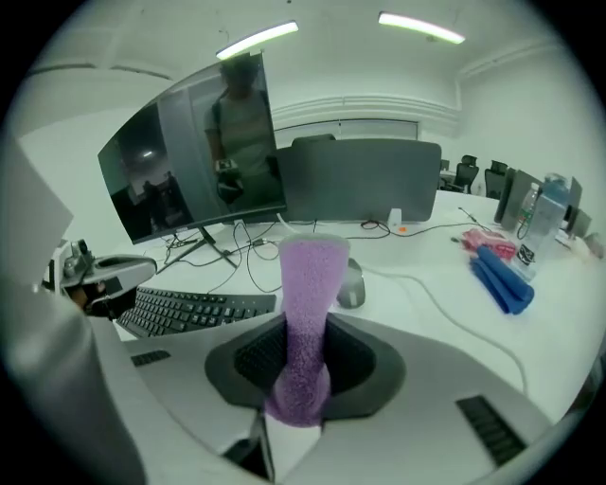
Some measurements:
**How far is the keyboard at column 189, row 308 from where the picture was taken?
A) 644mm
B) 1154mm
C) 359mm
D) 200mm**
D)

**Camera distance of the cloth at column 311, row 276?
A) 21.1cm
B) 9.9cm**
B)

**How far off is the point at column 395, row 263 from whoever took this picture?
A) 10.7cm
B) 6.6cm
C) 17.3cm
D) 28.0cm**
D)

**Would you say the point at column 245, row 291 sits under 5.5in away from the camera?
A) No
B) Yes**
A)

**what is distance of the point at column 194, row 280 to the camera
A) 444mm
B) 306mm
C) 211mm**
B)

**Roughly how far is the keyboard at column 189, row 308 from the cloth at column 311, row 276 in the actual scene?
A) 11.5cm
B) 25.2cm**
B)

